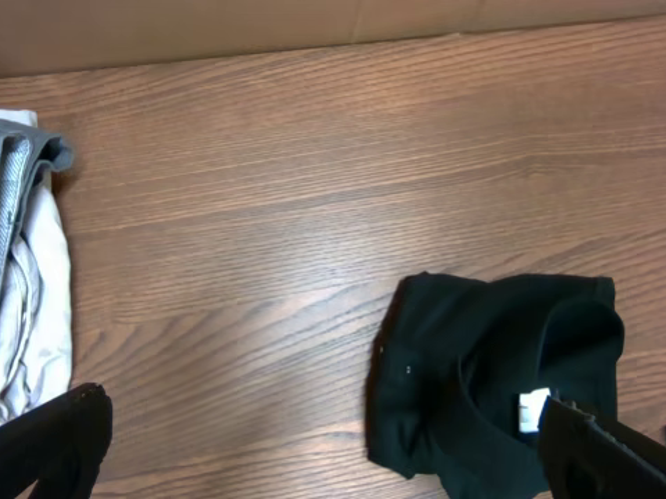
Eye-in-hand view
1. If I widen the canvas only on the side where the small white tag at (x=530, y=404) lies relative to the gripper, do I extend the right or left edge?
right
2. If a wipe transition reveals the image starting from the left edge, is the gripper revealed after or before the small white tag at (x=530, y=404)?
before
